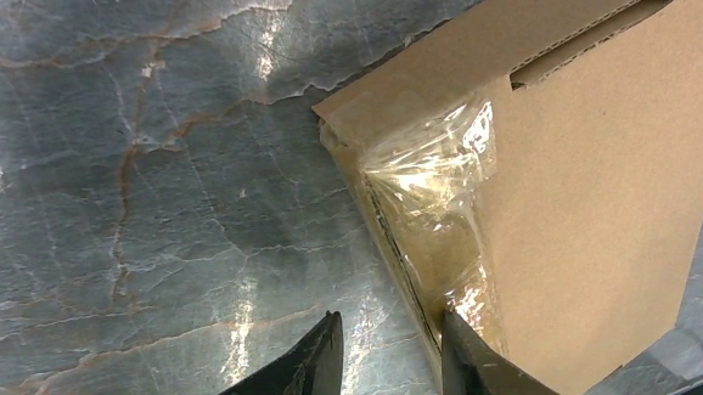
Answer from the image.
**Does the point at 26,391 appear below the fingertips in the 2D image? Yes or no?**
Yes

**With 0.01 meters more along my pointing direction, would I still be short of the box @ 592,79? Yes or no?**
Yes

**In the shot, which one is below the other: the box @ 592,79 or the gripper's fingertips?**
The gripper's fingertips

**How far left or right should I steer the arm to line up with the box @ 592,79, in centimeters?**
5.1 centimeters right

